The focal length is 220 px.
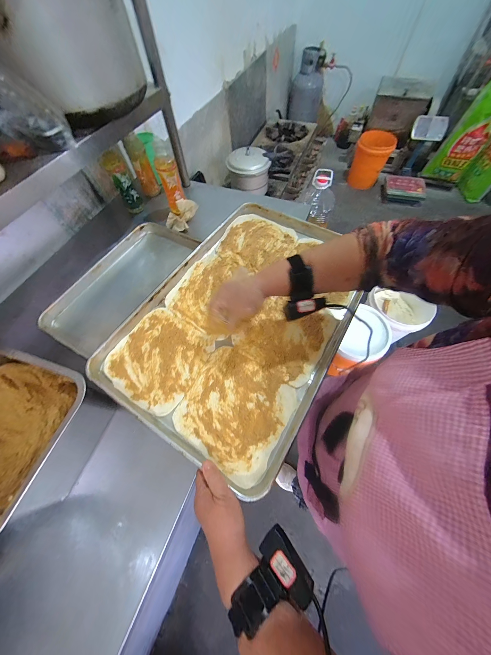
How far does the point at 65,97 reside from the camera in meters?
0.495

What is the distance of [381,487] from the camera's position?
214 mm

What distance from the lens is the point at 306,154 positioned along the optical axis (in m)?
2.045

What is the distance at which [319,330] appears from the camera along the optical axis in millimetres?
465

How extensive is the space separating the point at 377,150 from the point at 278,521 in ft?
10.044

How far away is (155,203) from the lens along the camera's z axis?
923 mm

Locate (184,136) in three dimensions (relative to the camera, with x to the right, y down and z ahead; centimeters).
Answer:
(-35.8, -112.4, 127.5)

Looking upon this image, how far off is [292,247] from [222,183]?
1.420 meters

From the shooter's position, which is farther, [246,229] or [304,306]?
[246,229]

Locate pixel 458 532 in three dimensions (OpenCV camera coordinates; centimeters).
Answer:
(15.2, 14.6, 15.4)

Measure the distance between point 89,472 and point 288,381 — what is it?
483 mm

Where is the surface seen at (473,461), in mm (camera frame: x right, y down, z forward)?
(166, 97, 158)

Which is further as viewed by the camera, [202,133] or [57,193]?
[202,133]

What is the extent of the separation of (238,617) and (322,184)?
1.837 metres

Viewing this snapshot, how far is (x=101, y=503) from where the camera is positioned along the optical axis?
496 millimetres

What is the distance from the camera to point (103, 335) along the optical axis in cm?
51.6

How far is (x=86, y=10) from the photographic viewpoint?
42.9 centimetres

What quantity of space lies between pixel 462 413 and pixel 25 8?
90.0 cm

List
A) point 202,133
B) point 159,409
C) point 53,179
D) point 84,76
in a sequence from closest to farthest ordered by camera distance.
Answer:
point 159,409 < point 84,76 < point 53,179 < point 202,133

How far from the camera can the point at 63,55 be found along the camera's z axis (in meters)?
0.456

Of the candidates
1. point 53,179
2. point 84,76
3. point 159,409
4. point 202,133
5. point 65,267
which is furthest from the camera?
point 202,133

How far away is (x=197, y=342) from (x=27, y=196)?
2.505ft

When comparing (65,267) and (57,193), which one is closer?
(57,193)
